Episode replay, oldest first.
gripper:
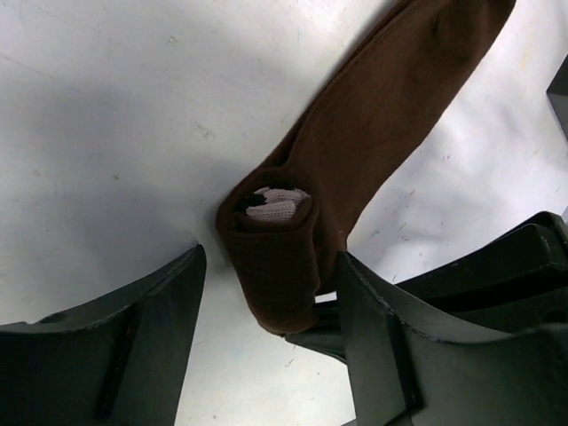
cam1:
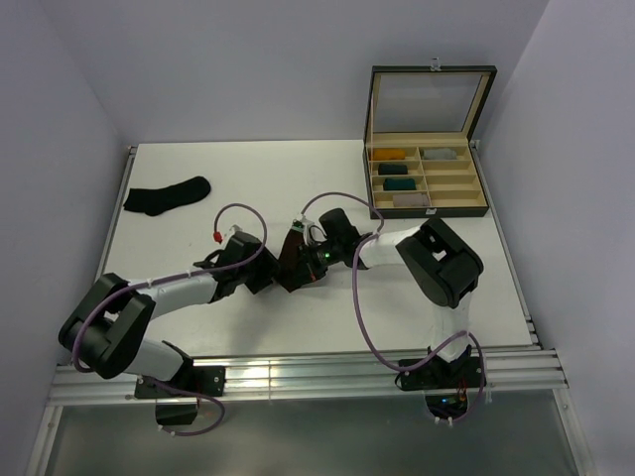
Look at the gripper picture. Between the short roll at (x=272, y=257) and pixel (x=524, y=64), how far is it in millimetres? 254 mm
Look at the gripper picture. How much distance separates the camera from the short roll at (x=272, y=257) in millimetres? 145 mm
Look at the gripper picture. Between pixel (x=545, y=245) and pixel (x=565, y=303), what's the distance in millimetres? 23 mm
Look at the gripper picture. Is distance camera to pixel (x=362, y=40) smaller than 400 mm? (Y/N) Y
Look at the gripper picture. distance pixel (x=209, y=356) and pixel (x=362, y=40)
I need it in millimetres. 175 mm
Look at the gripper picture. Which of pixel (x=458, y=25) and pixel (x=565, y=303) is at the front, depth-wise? pixel (x=565, y=303)
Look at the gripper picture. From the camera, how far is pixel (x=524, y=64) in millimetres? 258 mm
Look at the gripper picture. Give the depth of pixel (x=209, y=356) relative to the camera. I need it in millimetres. 186 mm
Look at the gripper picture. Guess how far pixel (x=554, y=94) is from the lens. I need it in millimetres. 306 mm
